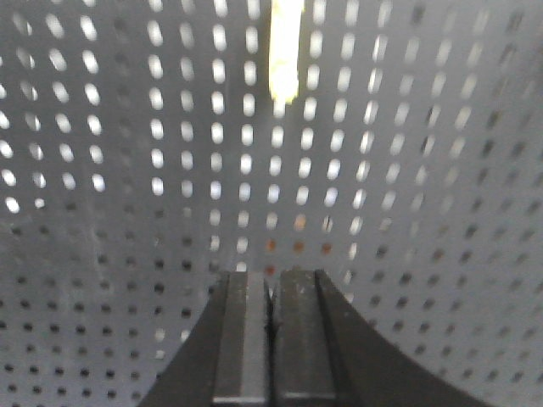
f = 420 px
please estimate depth for the spot at pixel 403,243
No need to be exact.
About 0.24 m.
What's the straight distance from the spot at pixel 319,285 over to the spot at pixel 403,243? No need to be exact.
About 0.15 m.
Distance of the spot at pixel 448,14 from the lens? No need to be exact.
About 0.20 m.
Estimate the camera's range to the spot at pixel 334,168. No need to be exact.
About 0.23 m.
Measure the straight-line distance from the spot at pixel 448,14 to the spot at pixel 258,357. No need to be exact.
About 0.19 m.
Estimate depth: the spot at pixel 319,285. No need to be exact.
About 0.10 m.
Quick one: depth of the spot at pixel 187,55? No need to be exact.
About 0.21 m.
Is the spot at pixel 258,357 farther from the camera than the spot at pixel 523,133, or is it the other way around?
The spot at pixel 523,133.
